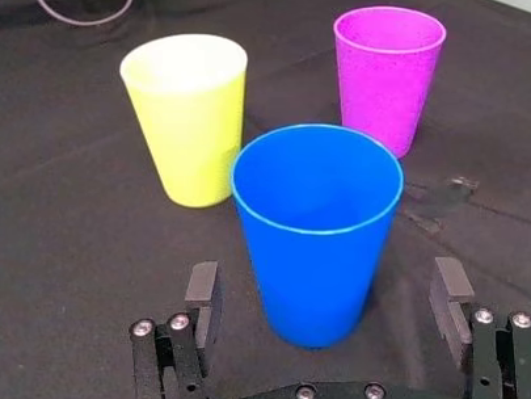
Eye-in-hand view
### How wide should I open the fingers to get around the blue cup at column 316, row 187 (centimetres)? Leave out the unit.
5.5

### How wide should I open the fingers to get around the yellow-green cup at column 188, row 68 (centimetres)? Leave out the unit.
5.1

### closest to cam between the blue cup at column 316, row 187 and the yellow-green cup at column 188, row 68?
blue cup

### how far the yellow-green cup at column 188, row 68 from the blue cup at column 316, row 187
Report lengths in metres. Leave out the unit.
0.108

